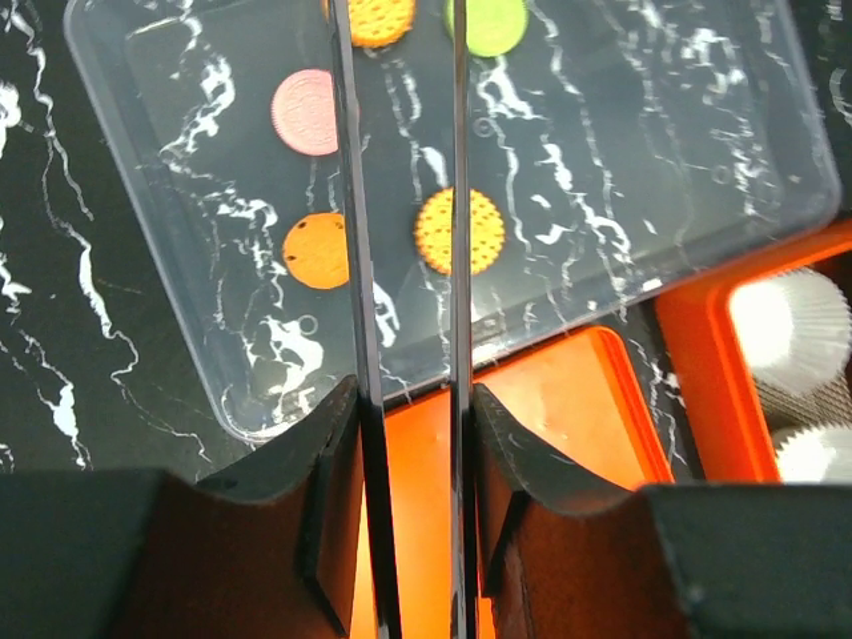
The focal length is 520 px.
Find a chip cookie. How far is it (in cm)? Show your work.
Pixel: (314, 242)
Endpoints: (312, 215), (317, 288)
Apparent size = √((317 - 312)² + (288 - 215)²) = 73 px
Physical size ≈ 3.9 cm
Depth = focal length × physical size / apparent size = 520 × 3.9 / 73 = 27.8 cm
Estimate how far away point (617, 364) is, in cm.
30.8
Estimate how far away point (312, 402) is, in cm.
28.9
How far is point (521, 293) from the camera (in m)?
0.30
